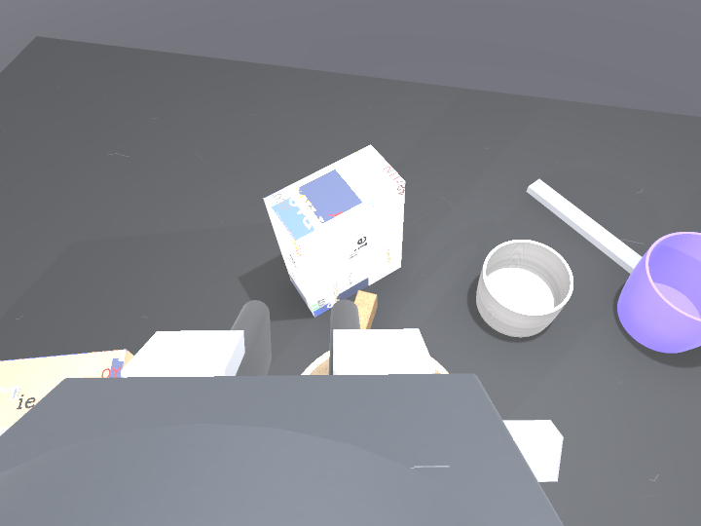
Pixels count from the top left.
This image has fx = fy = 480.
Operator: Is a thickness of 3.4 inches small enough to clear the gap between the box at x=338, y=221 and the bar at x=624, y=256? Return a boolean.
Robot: true
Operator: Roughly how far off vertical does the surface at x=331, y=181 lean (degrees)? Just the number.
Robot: 90
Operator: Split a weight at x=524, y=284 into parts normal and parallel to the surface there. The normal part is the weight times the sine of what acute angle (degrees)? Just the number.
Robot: 90
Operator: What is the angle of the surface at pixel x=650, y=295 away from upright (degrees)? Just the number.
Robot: 0
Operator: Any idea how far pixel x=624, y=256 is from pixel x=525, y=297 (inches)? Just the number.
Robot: 3.8
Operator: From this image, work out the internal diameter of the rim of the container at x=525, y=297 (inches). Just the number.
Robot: 2.5
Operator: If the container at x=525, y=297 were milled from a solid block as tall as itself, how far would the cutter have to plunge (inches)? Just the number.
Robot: 1.5
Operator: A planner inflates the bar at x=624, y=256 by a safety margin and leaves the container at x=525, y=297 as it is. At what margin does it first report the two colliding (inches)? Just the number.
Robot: 2.5
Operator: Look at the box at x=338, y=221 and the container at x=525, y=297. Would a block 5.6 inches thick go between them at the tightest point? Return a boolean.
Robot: false
